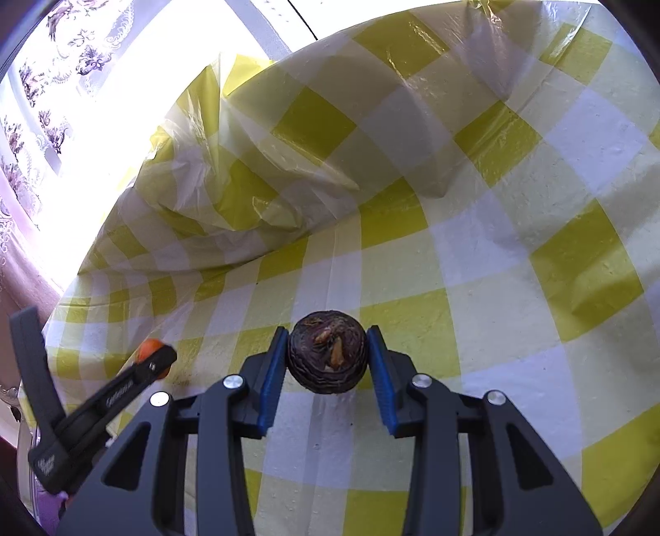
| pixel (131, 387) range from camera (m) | 0.114 |
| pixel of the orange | (147, 349) |
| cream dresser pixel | not in view |
